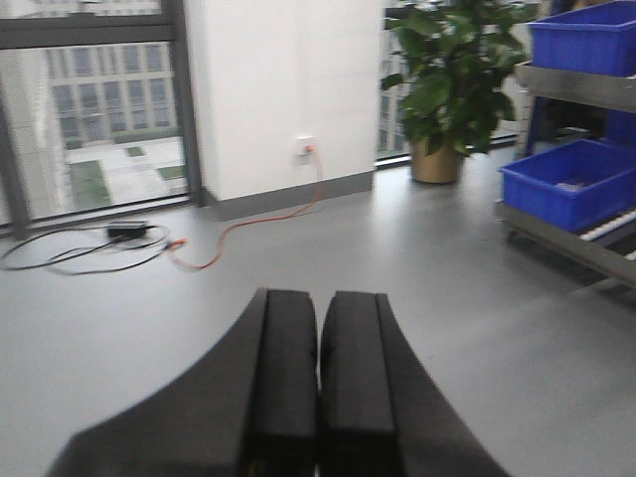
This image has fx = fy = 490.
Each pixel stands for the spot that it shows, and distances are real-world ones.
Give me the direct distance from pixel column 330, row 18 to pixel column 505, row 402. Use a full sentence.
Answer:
The direct distance between pixel column 330, row 18 and pixel column 505, row 402 works out to 6.2 ft.
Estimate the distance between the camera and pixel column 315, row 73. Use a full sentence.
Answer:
From where the picture was taken, pixel column 315, row 73 is about 8.2 ft away.
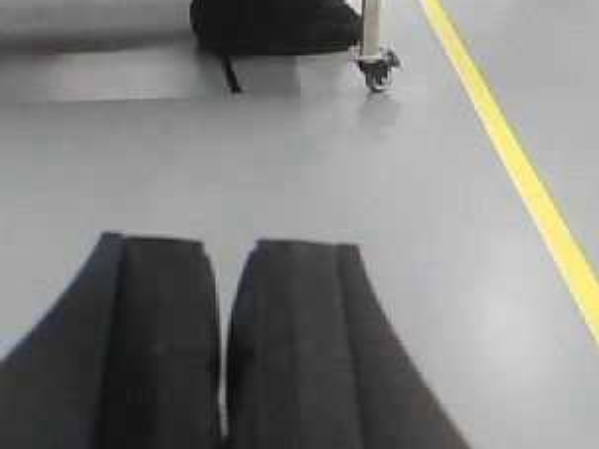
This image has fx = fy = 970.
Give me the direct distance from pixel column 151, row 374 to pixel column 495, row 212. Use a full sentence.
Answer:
The direct distance between pixel column 151, row 374 and pixel column 495, row 212 works out to 6.2 ft.
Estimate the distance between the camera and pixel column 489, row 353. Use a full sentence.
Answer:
From where the picture was taken, pixel column 489, row 353 is about 5.2 ft away.
